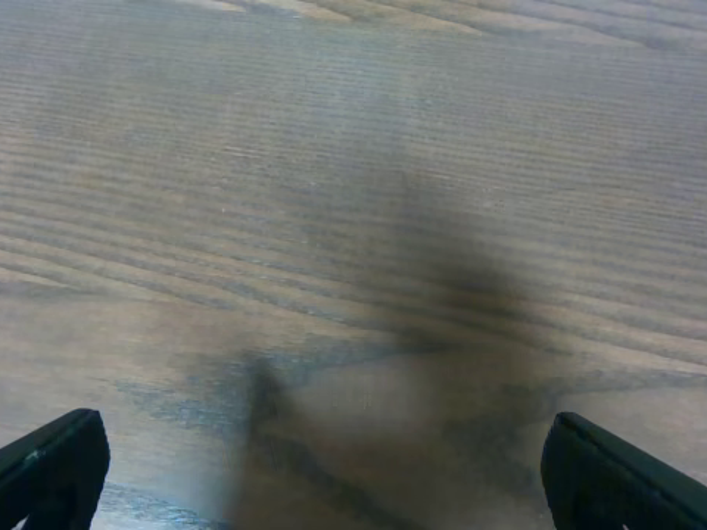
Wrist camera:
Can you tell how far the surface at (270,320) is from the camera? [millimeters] 187 mm
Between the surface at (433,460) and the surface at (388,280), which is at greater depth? the surface at (388,280)
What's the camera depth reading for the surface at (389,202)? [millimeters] 215 mm
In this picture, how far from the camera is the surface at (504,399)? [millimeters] 178 mm
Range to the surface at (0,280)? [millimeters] 189 mm
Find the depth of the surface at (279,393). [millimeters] 174 mm
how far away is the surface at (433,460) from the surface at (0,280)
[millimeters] 187 mm
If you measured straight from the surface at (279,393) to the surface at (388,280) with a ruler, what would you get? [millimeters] 63 mm
